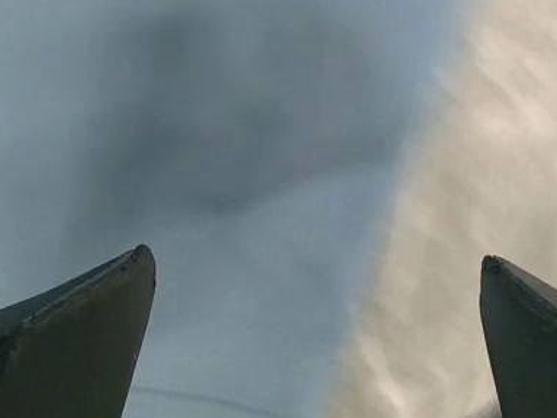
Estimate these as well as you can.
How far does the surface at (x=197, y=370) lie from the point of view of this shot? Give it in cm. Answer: 24.5 centimetres.
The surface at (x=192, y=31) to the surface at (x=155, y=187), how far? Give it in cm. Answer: 5.9 centimetres.
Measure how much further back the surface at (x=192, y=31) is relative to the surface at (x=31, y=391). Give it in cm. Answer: 11.2 centimetres.
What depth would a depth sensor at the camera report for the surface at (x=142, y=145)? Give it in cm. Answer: 21.2 centimetres.
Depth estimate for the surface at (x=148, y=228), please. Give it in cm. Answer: 22.1 centimetres.
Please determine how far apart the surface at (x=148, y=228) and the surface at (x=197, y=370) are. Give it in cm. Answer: 6.7 centimetres.
